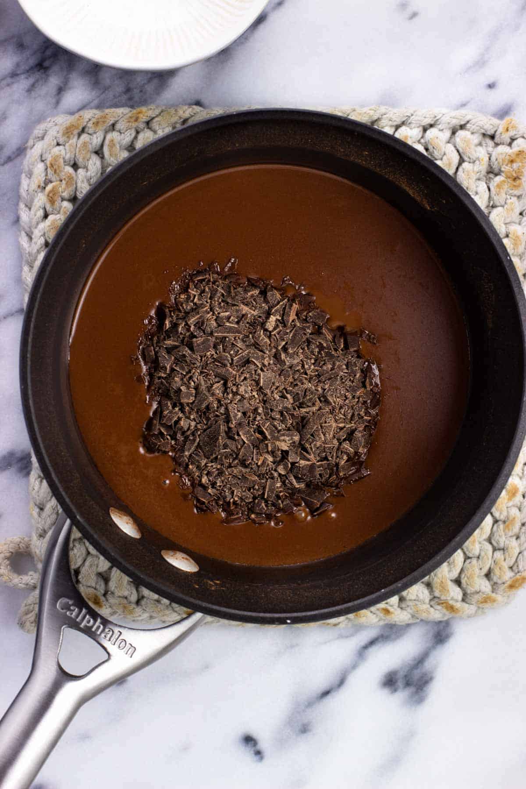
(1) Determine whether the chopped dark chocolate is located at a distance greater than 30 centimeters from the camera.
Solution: yes
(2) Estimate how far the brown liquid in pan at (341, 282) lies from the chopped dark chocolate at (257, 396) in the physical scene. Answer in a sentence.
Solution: A straight line from the chopped dark chocolate at (257, 396) to the brown liquid in pan at (341, 282) would be 5.4 centimeters long.
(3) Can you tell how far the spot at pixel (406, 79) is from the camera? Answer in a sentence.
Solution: The spot at pixel (406, 79) appears at a camera distance of 43.9 centimeters.
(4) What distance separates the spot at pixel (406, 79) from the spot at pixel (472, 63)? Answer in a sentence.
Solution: The Euclidean distance from the spot at pixel (406, 79) to the spot at pixel (472, 63) measures 2.9 centimeters.
